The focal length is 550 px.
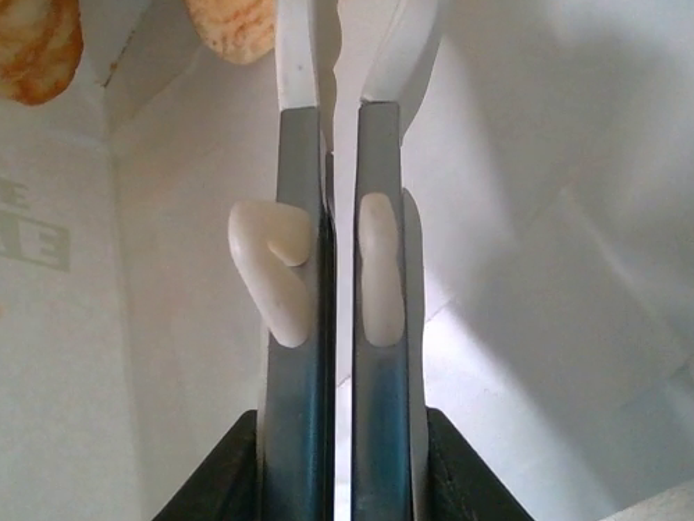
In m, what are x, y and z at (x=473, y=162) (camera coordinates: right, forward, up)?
(0.034, 0.146, 0.026)

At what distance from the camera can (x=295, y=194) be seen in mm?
89

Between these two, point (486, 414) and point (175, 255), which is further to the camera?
point (175, 255)

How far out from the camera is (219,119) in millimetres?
222

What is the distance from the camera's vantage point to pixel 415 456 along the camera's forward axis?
0.074m

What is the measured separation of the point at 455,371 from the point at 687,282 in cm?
5.9

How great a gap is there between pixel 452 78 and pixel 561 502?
112mm

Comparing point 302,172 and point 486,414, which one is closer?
point 302,172

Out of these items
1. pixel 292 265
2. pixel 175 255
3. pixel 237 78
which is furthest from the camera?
pixel 175 255

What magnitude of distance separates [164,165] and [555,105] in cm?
17.6

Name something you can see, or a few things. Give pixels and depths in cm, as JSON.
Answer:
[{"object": "paper bag", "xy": [612, 144], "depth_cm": 12.4}]

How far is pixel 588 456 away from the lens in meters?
0.126

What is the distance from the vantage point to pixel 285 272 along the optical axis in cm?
7.9

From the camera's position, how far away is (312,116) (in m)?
0.095

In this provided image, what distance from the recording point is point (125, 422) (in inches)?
10.00

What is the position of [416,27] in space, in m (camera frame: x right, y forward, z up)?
(0.013, 0.098, 0.042)

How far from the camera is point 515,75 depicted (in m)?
0.140
